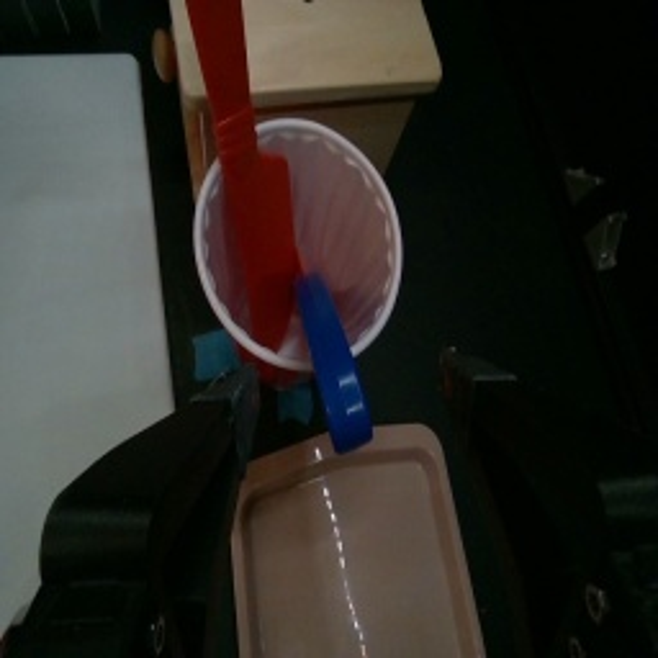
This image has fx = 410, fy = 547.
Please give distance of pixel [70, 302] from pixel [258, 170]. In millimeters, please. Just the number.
154
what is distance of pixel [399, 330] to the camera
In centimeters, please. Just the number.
31.3
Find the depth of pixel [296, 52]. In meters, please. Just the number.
0.224
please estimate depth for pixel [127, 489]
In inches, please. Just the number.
3.0
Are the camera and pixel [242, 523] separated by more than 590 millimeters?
no
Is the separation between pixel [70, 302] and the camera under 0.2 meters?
no
